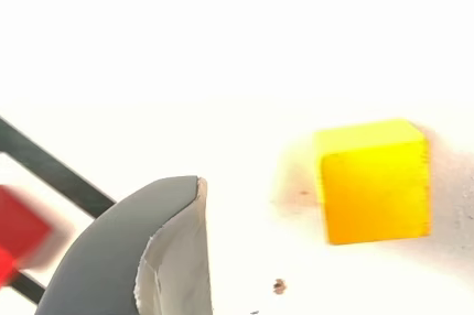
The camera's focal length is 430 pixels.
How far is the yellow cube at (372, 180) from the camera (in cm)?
15.4
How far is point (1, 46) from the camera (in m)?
0.21
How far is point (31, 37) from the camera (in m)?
0.20
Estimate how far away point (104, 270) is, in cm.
8.3
